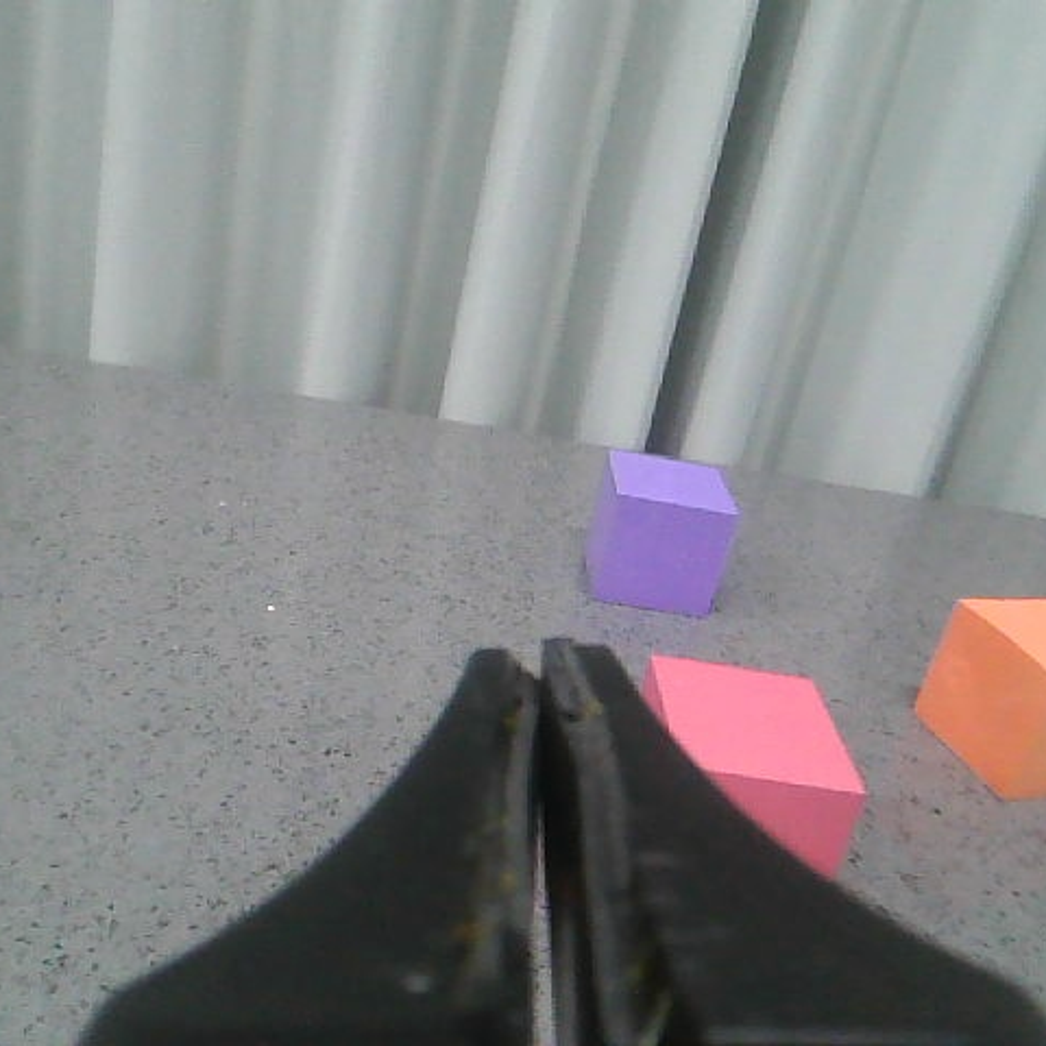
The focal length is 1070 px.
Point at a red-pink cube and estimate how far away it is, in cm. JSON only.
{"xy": [759, 731], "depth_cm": 34.5}
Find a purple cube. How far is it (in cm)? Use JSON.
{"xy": [667, 513], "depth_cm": 51.4}
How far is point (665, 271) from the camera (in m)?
0.706
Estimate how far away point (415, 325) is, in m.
0.749
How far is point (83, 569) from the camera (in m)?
0.468
